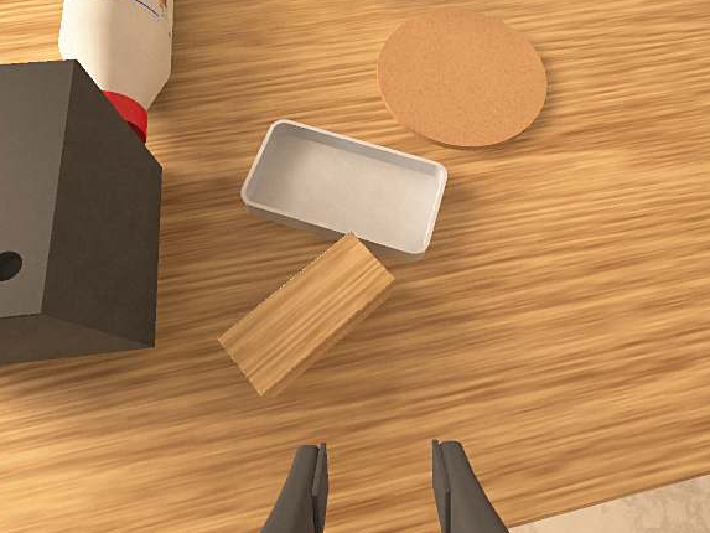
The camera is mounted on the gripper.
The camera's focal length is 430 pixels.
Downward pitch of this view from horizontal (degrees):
72
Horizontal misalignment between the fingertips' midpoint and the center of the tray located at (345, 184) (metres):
0.12
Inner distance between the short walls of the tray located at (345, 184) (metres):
0.09
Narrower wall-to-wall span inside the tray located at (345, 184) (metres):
0.05
